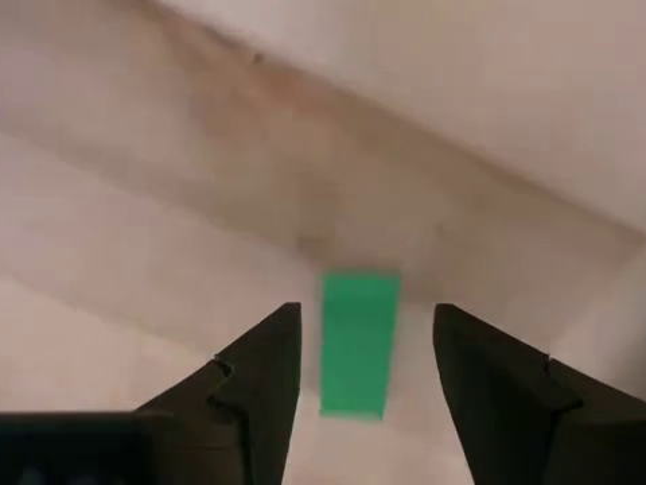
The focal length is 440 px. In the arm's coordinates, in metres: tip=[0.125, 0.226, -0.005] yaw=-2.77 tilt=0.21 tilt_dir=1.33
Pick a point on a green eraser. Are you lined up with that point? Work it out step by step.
Green eraser: pixel (360, 291)
Where the gripper would land: (374, 303)
Gap right in the picture ~ -0.004 m
Gap up in the picture ~ 0.003 m
Picture right, in the arm's axes = (cos(yaw), sin(yaw)) = (cos(-2.77), sin(-2.77)) = (-0.932, -0.363)
Picture up, in the arm's axes = (-sin(yaw), cos(yaw)) = (0.363, -0.932)
Move = gap right * picture right + gap up * picture up = -0.004 * (-0.932, -0.363) + 0.003 * (0.363, -0.932) = (0.005, -0.001) m
Goal = tip + move = (0.125, 0.226) + (0.005, -0.001) = (0.130, 0.225) m
Length of the move = sqrt(0.005**2 + (-0.001)**2) = 0.005 m
Lined up (within 0.02 m)? 0.005 < 0.02, so yes
